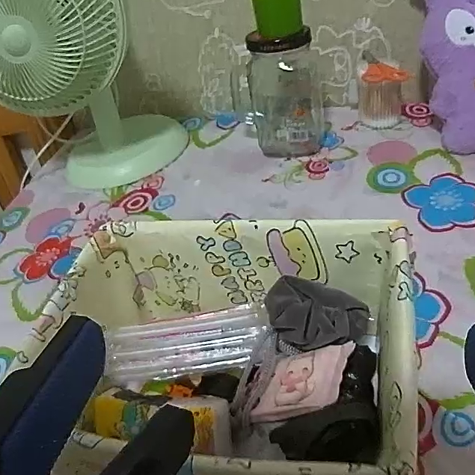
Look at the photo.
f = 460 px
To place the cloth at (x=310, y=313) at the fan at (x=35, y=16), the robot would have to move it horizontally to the left in the image.
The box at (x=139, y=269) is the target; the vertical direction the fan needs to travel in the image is down.
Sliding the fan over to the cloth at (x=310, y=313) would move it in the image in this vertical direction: down.
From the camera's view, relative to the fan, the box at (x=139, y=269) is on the right.
